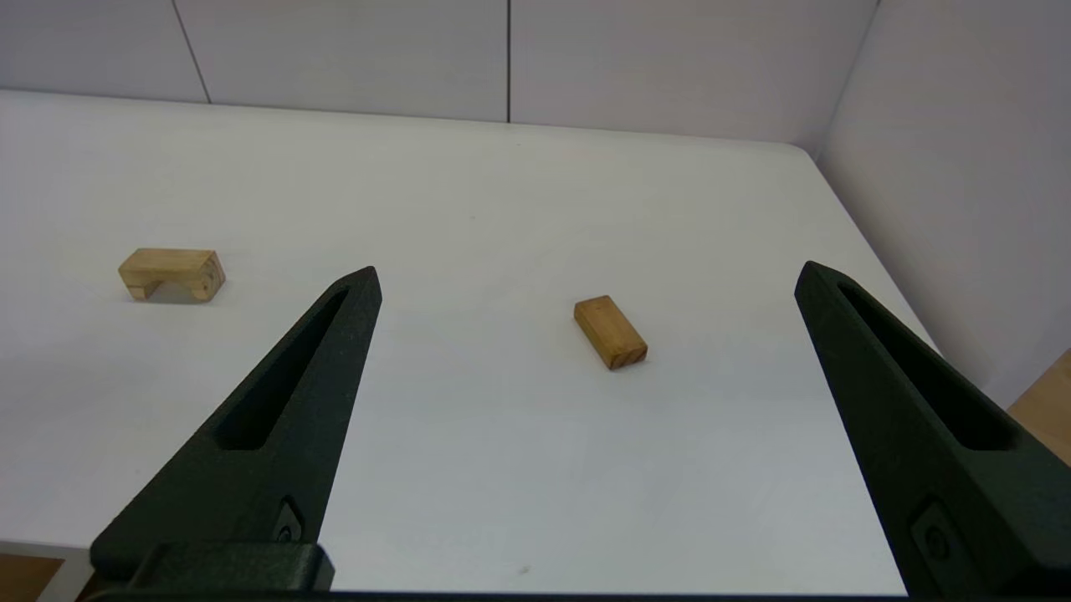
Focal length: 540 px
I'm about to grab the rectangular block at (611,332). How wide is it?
Around 31 millimetres
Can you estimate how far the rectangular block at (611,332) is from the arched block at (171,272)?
Around 315 millimetres
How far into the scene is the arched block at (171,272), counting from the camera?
Around 383 millimetres
